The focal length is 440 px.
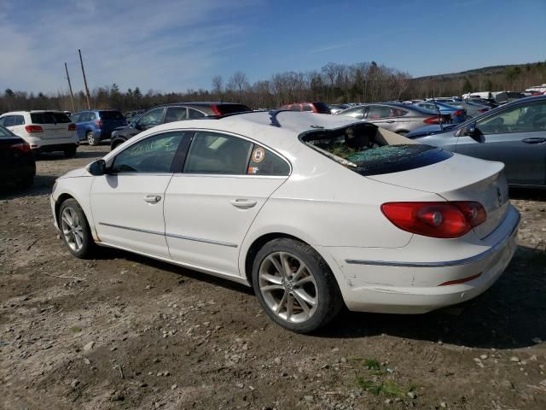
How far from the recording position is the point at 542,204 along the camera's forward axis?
20.2ft

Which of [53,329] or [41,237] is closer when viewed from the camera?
[53,329]

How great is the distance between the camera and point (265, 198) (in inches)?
121

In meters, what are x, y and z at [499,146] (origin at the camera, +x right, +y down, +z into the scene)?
(3.21, -0.83, 6.26)

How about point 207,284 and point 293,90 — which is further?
point 293,90

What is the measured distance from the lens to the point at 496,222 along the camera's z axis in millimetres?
2941

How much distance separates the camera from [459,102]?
2823 centimetres

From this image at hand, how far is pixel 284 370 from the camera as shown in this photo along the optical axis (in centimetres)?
276

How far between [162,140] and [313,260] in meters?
2.00

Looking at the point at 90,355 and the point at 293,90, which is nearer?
the point at 90,355

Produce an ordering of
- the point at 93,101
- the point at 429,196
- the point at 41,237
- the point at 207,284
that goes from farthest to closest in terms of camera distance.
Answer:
the point at 93,101
the point at 41,237
the point at 207,284
the point at 429,196

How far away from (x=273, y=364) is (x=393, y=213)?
1.23 meters

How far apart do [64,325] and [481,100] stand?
3303 cm

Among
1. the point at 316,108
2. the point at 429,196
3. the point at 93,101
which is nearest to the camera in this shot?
the point at 429,196

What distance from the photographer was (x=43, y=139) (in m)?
14.3

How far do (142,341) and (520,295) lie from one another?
9.70 ft

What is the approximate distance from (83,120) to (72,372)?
1944cm

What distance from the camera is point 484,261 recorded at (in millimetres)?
2645

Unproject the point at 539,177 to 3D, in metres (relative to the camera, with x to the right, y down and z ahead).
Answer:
(3.61, -0.38, 5.96)

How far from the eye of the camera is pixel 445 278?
2.55 m

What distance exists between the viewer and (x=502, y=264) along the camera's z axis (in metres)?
2.90

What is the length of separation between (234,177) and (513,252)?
2.08 m

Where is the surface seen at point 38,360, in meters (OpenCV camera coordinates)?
(-1.60, 1.07, 3.02)
